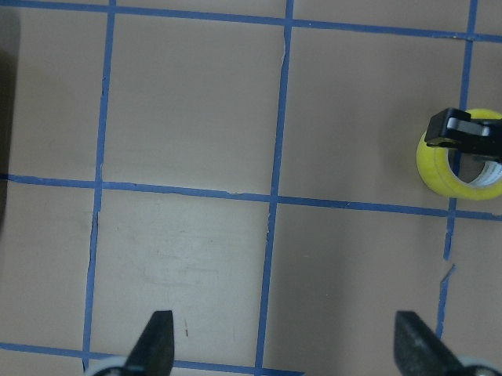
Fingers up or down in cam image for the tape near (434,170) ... up
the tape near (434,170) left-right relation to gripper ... right
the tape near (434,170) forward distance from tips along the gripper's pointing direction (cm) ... 30
